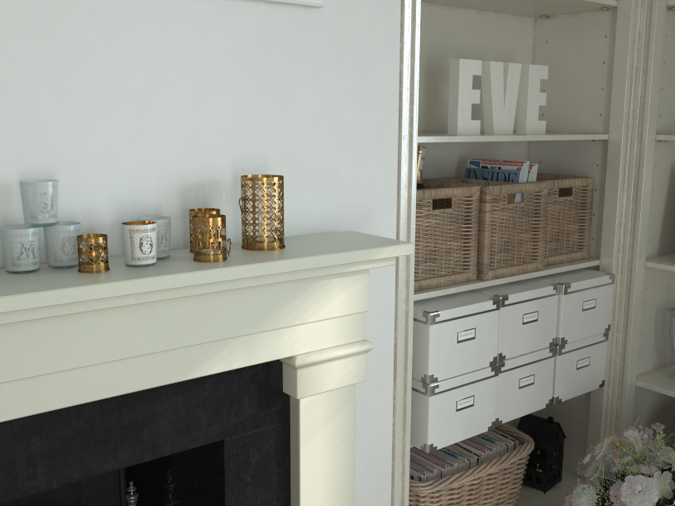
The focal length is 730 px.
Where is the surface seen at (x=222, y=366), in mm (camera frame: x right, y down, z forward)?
(-210, 207, 1342)

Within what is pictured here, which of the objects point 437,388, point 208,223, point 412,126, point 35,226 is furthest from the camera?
point 437,388

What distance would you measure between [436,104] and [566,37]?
53 centimetres

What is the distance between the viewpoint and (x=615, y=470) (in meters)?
1.98

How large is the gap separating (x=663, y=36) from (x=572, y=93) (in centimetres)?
32

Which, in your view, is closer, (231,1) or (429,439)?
(231,1)

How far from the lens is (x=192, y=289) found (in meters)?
1.24

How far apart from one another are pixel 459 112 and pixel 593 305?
0.76 m

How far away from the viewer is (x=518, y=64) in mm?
2150

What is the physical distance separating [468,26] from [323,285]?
4.19ft

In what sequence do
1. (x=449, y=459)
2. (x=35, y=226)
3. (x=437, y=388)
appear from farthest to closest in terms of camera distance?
1. (x=449, y=459)
2. (x=437, y=388)
3. (x=35, y=226)

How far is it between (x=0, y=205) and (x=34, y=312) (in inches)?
9.7

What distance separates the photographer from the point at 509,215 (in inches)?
83.3

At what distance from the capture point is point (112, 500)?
68.2 inches

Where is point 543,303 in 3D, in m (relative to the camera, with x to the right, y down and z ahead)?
(0.60, 0.15, 2.14)

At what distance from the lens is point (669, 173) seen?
7.97ft

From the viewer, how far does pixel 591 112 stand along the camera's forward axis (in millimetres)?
2388

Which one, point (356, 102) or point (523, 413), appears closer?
point (356, 102)

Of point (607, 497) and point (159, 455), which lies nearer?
point (159, 455)

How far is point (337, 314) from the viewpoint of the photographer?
1.47 metres

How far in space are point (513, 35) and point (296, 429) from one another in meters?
1.62

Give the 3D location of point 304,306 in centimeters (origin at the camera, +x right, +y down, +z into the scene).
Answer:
(-6, 10, 142)

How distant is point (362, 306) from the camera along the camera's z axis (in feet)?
4.96
